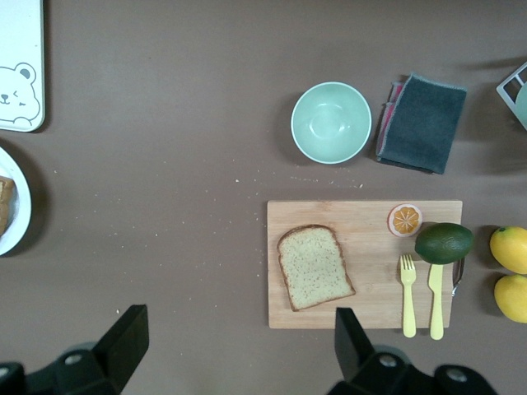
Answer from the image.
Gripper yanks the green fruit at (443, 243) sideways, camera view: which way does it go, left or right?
Left
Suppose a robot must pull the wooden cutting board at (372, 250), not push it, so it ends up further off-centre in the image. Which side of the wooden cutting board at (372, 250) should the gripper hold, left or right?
Right
